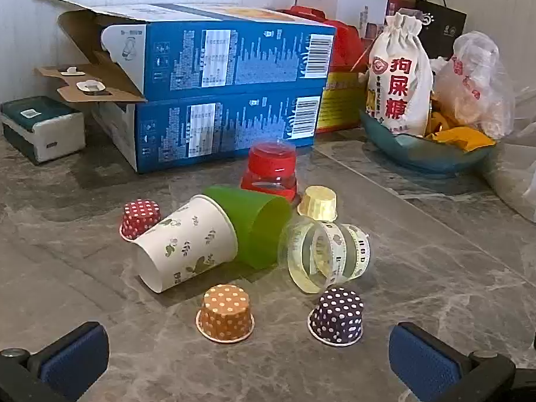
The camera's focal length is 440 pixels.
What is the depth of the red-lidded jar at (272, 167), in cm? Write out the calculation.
True span: about 6.0 cm
Edge pixels: (247, 161), (295, 174)
Span in pixels = sqrt((295 - 247)^2 + (174 - 161)^2) = 50 px
Depth = focal length * true span / span in pixels = 440 * 6.0 / 50 = 52.8 cm
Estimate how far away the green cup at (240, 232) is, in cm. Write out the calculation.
True span: about 6.6 cm
Edge pixels: (235, 260), (250, 191)
Span in pixels = sqrt((250 - 235)^2 + (260 - 191)^2) = 71 px
Depth = focal length * true span / span in pixels = 440 * 6.6 / 71 = 40.9 cm
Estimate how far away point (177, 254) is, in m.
0.363
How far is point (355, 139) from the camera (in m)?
0.748
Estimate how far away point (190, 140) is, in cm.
58.2
